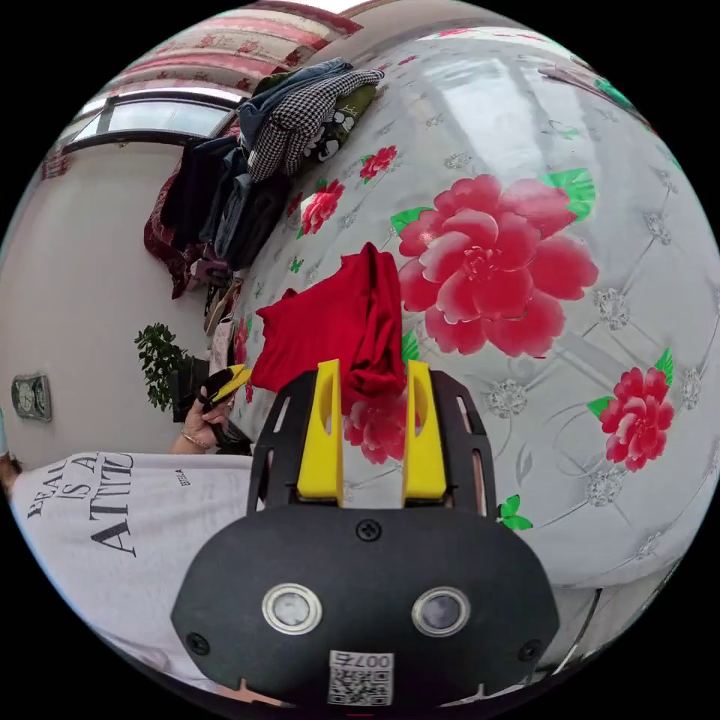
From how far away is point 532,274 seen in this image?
141 mm

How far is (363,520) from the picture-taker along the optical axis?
0.150 ft

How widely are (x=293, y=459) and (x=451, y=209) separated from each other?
28.6cm

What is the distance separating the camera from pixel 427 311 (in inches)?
8.72

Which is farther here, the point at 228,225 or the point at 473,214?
the point at 228,225

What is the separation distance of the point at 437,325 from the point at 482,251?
94 mm

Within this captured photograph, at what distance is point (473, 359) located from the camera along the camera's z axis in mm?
184

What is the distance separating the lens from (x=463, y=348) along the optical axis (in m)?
0.192

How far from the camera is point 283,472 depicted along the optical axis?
6.3cm

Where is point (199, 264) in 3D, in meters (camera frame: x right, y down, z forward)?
(-0.965, -0.602, 0.957)

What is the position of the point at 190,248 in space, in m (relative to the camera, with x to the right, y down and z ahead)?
(-1.062, -0.729, 0.942)

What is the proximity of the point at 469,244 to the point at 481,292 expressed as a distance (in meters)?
0.057

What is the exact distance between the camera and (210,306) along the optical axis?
105.2cm

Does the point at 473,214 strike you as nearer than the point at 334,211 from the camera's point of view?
Yes

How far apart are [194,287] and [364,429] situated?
1676mm

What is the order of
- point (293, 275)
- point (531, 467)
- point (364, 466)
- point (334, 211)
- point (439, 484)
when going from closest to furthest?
point (439, 484) < point (531, 467) < point (364, 466) < point (334, 211) < point (293, 275)

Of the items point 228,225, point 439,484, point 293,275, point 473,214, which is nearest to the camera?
point 439,484

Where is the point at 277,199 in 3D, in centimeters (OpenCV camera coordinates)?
(-27.3, -54.6, 53.4)

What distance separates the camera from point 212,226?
0.586m

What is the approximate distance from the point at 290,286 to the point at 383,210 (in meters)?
0.285

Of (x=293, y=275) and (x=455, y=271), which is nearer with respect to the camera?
(x=455, y=271)

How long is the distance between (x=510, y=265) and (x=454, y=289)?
63mm

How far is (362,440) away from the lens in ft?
0.917
